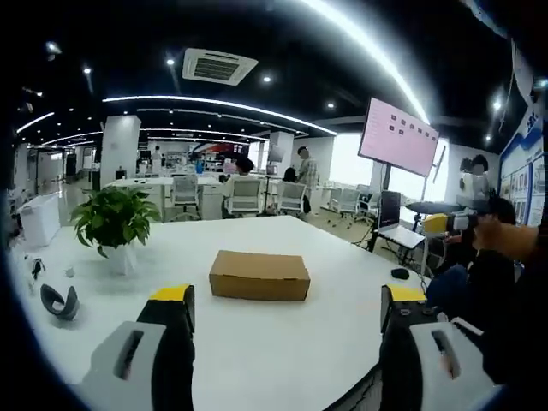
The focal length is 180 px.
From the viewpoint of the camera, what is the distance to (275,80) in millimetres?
2798

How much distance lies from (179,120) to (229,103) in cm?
286.3

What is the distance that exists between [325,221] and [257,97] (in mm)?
3347

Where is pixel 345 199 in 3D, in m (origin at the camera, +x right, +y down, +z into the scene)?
(1.384, -0.207, 3.955)

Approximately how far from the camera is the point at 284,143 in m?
6.09

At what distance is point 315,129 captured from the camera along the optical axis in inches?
234.35

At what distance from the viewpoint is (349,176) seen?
17.451ft

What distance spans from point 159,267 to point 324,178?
591.7cm

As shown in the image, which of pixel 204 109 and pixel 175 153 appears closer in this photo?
pixel 204 109

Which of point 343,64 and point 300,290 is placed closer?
point 300,290

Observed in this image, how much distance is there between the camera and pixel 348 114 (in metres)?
4.29

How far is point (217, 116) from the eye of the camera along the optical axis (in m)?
5.03

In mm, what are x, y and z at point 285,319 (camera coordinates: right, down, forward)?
(3, 308, 432)

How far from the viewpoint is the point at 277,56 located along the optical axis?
1997 mm

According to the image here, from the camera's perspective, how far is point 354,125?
16.120 feet

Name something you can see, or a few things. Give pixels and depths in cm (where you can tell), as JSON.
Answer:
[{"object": "white worktop", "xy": [282, 342], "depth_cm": 35.0}, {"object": "plant", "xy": [114, 219]}, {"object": "box", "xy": [259, 276], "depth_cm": 48.2}]

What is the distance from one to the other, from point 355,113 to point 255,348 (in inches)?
201.31

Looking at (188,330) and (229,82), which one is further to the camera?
(229,82)
